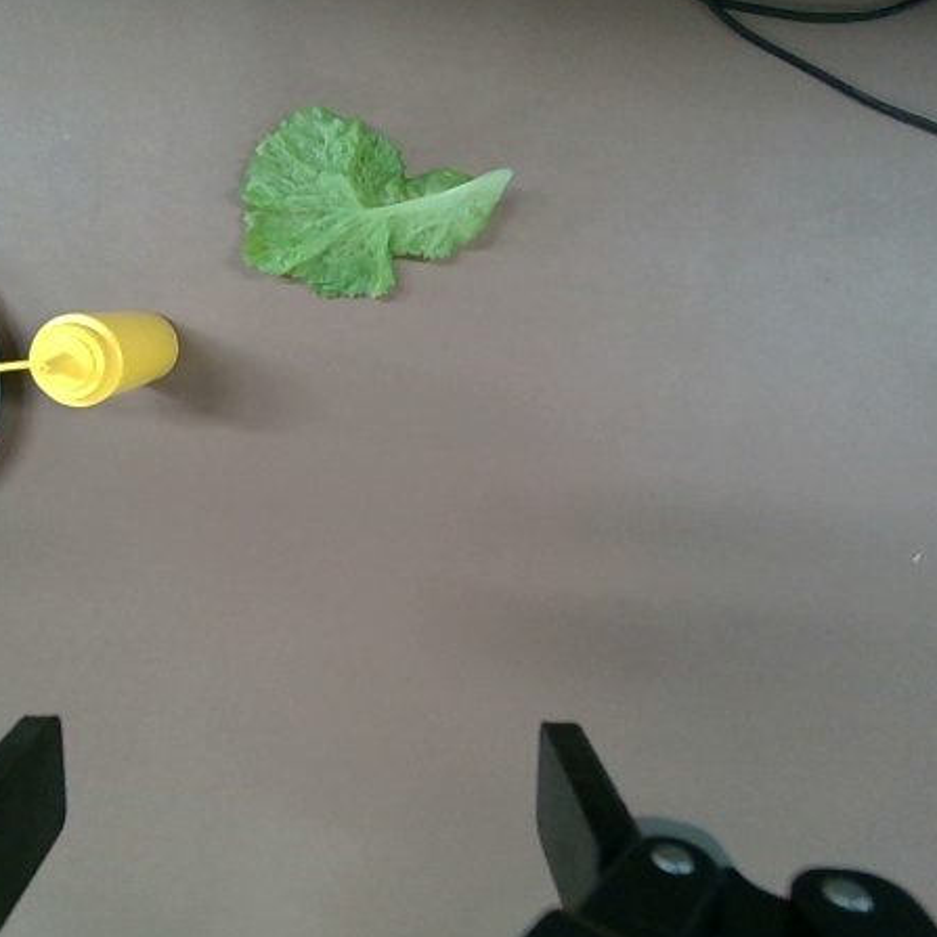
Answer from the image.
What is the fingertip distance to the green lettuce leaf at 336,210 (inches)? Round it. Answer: 16
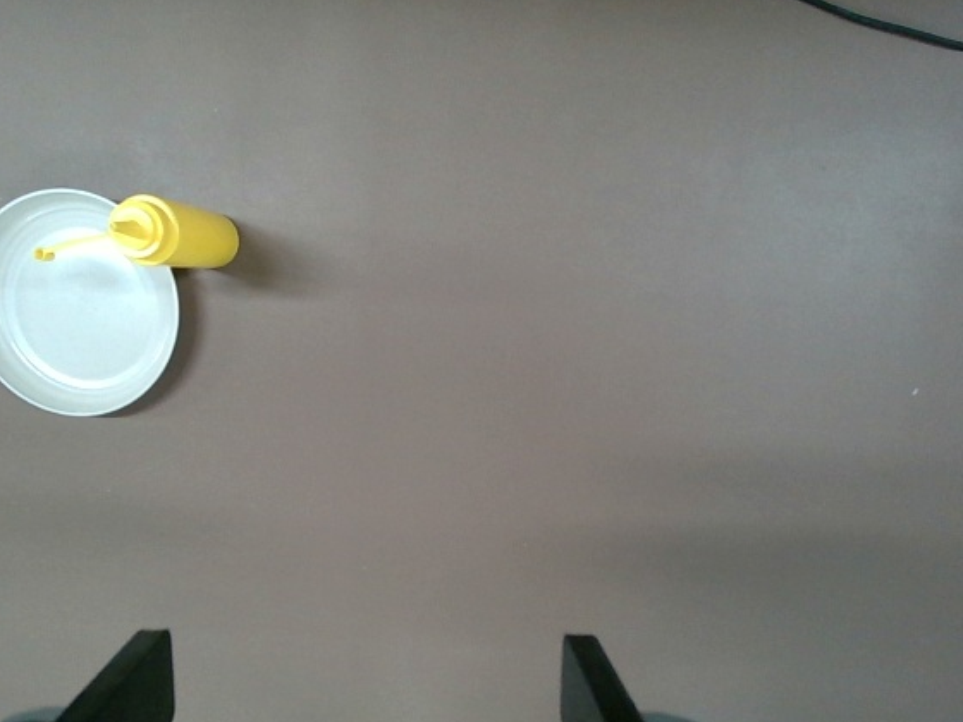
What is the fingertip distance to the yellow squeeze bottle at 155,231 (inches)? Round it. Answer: 15
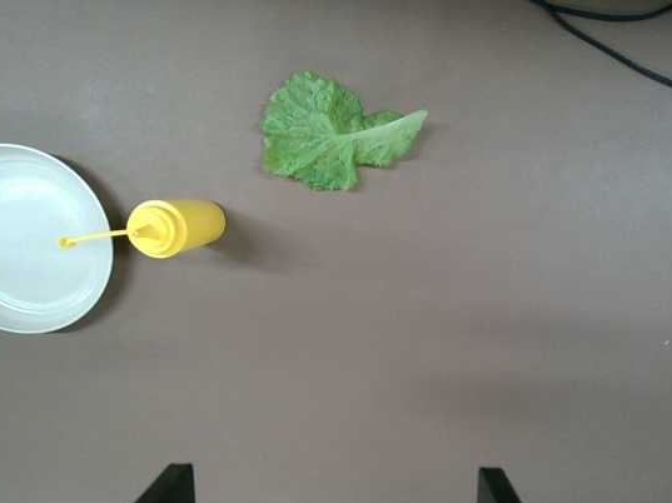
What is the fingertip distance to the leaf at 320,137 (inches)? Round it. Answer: 16
